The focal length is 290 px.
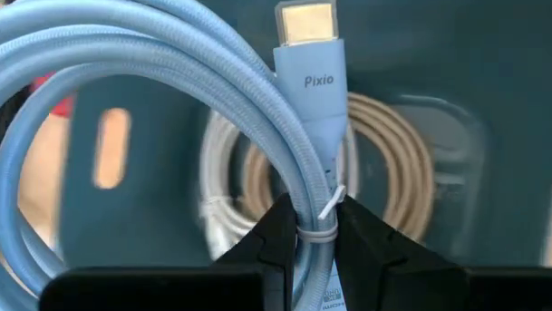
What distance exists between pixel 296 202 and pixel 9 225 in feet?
0.33

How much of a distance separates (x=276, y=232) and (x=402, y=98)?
0.600ft

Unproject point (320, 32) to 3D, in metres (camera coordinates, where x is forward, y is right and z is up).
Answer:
(0.086, 0.013, 0.036)

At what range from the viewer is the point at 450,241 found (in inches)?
7.87

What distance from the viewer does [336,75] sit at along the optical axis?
0.09 m

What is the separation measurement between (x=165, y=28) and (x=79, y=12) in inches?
0.84

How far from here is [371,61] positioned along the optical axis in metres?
0.21

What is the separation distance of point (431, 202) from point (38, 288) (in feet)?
0.71

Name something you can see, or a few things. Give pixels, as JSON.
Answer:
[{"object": "light blue cable coil", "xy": [192, 73]}]

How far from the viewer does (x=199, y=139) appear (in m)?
0.26

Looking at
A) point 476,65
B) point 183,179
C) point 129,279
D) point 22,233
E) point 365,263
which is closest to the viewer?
point 129,279

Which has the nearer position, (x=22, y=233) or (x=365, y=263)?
(x=365, y=263)

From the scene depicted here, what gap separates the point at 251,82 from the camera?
0.255 ft

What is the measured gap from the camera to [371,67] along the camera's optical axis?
0.21 meters

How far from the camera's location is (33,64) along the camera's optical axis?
0.08 m

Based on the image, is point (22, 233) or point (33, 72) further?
point (22, 233)

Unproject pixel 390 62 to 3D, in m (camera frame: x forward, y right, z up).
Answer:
(0.205, 0.081, 0.066)

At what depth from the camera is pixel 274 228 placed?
0.07 meters
